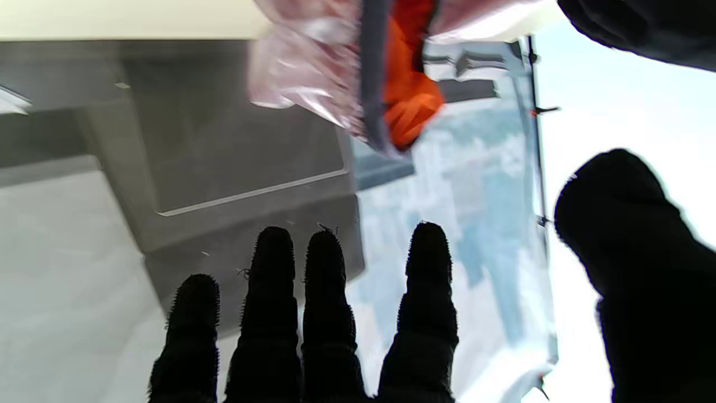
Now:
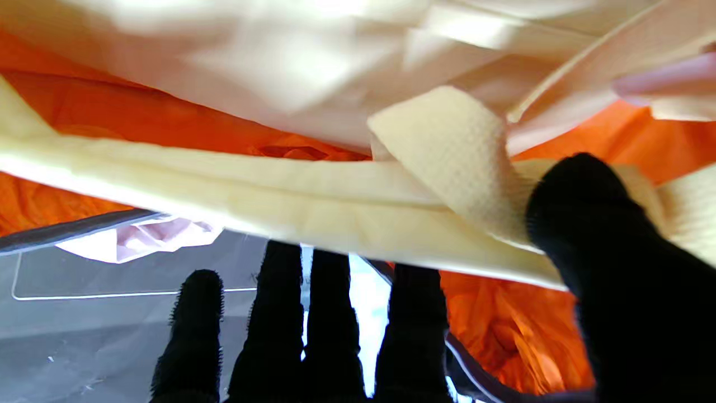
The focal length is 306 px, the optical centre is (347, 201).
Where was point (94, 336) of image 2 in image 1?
[231, 229]
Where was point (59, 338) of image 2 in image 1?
[207, 235]
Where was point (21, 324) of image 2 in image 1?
[177, 230]
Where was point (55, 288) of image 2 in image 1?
[189, 198]
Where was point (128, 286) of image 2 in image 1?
[241, 187]
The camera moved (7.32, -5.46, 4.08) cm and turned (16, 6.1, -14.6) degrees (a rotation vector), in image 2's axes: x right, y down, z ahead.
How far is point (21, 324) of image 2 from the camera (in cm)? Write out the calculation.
Match in image 1: (177, 230)
Lens distortion: too large to triangulate
Depth ≈ 34.3 cm
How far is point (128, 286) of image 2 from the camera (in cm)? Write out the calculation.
Match in image 1: (241, 187)
Lens distortion: small
Corrected for the turn = (241, 187) rotated by (-16, -6.1, 14.6) degrees = (198, 242)
Shift in x = 198 - 128 = 70 px
Pixels from centre = 198 - 347 = -149 px
Depth = (focal length × move right - pixels from centre × move ahead) / shift = (306 × 7.32 - (-149) × 4.08) / 70 = (2239.92 - (-607.92)) / 70 = 2847.84 / 70 = 40.7 cm
